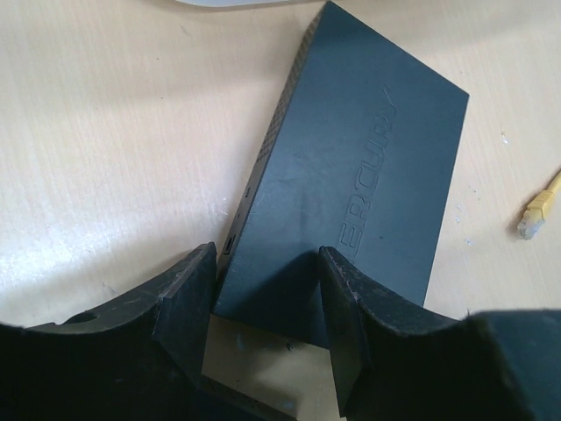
<question>Estimate how far the yellow plug @ [538, 208] sits to the left or right of the gripper tips. Give it in centimetres. No need to be exact. Return JSON. Positive means right.</question>
<answer>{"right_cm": 18}</answer>
<question>Forward gap along the gripper's pointing direction between gripper tips and the yellow plug @ [538, 208], in centimetres? No need to be exact. Return JSON.</question>
<answer>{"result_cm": 7}</answer>
